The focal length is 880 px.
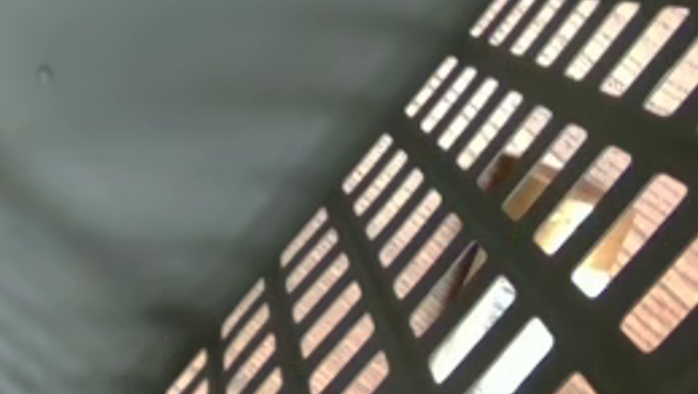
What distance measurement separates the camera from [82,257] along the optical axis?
0.353 meters

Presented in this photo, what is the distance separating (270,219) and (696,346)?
23.1 centimetres

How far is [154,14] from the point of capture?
0.333 meters

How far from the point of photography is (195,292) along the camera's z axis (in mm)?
359

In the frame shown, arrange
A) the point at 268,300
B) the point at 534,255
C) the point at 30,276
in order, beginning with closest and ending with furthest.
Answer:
the point at 534,255
the point at 268,300
the point at 30,276

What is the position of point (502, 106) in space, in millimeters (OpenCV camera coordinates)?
(44, -27, 261)

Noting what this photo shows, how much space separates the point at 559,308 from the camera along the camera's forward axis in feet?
0.577

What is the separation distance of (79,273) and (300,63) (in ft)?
0.410

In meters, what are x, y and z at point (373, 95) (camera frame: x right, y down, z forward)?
(0.009, -0.040, 0.345)

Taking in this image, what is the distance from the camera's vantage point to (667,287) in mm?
154

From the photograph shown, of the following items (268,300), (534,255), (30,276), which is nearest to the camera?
(534,255)

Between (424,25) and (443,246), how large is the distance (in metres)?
0.133

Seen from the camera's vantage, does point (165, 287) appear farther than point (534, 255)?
Yes

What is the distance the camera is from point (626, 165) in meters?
0.188

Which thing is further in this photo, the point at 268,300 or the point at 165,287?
the point at 165,287

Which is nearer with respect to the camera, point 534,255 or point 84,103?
point 534,255

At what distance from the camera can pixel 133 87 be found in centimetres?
33.9

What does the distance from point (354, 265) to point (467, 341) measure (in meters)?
0.088

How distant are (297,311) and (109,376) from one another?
115 mm

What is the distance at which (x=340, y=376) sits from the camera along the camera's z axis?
23.9 centimetres

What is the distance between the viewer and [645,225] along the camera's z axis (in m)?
0.170

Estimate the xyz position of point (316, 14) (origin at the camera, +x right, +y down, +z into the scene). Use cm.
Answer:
(-1.3, -7.1, 33.9)

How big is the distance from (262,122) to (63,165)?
83mm
